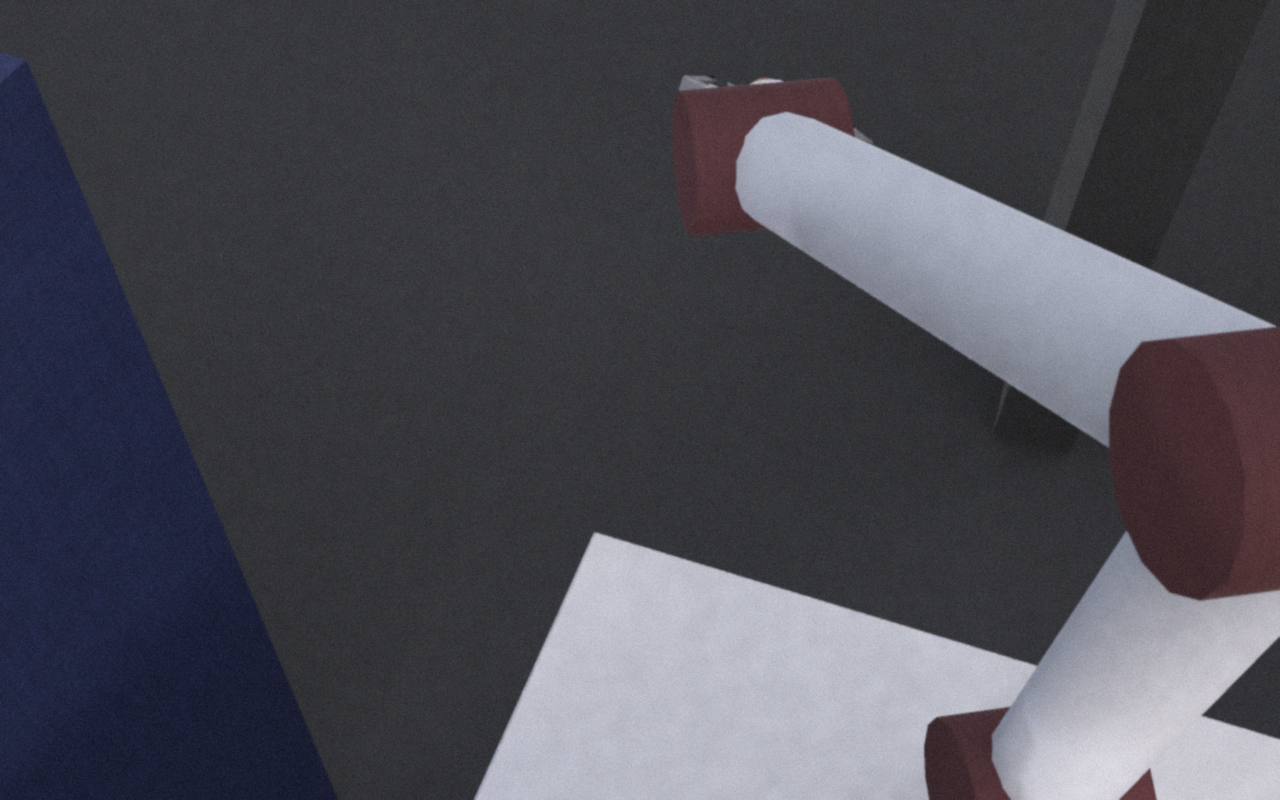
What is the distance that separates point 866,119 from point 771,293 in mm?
491

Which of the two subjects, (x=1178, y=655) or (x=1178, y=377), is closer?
(x=1178, y=377)

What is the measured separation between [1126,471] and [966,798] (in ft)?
0.74

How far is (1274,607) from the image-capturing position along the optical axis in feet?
1.19

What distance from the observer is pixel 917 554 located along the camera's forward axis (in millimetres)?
1789

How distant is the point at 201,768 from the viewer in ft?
3.85

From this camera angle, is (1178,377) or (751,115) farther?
(751,115)

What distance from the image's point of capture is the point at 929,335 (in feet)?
6.72

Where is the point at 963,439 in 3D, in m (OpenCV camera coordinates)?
(0.477, 0.058, 1.918)

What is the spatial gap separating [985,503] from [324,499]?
0.94 meters

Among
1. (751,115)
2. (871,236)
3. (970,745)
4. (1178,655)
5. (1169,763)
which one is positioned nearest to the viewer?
(1178,655)

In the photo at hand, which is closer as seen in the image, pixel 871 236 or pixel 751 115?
pixel 871 236

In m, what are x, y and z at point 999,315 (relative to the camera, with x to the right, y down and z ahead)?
(0.117, -0.027, 0.422)

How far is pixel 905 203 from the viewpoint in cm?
48.5

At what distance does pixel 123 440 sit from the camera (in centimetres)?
92.2

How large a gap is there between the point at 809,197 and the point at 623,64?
2.04 metres

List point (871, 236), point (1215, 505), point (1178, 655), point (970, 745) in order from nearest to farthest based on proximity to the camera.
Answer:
point (1215, 505), point (1178, 655), point (871, 236), point (970, 745)

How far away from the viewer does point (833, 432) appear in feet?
6.31

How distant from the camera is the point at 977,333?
0.43 metres

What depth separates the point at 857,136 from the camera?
2.609ft

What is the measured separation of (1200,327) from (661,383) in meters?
1.62

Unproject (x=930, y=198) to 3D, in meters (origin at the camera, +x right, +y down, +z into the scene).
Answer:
(0.107, -0.074, 0.478)

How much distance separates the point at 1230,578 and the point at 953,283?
15.5 centimetres
